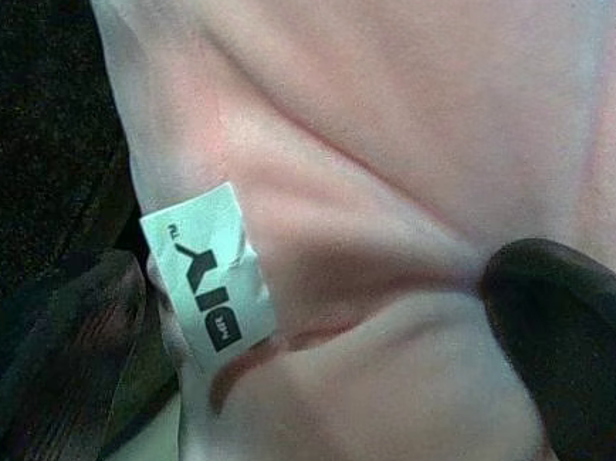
Estimate the distance between the camera and point 527,92.
=> 9.7 cm
What's the distance to point 70,379 from the camera position?
=> 7.3 cm
At what distance from the camera does point 321,193 appear?
=> 9.8 cm
How far into the scene is point 376,285, counting from the camera?
=> 10.0 cm
how far is point 70,379 from point 595,24 in real life
=> 9.8 cm
